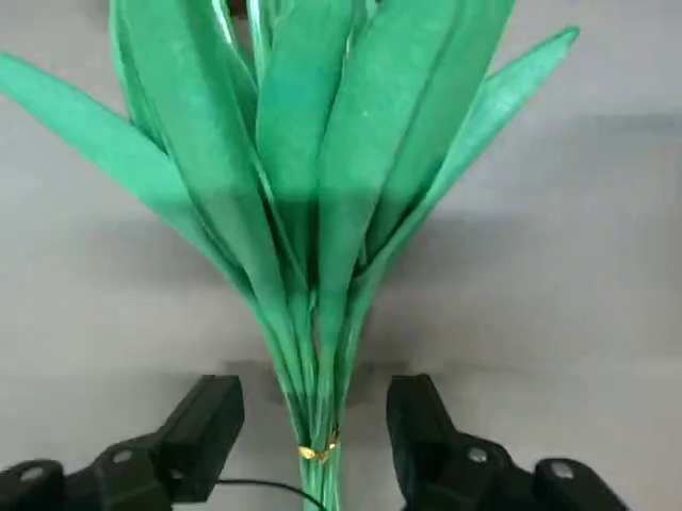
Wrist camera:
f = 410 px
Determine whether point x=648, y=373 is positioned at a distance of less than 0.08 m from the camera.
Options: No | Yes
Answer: No
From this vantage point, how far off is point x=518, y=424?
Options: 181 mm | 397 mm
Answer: 181 mm
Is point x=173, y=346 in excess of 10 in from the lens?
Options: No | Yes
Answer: No
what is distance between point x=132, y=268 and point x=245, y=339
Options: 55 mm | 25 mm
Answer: 55 mm
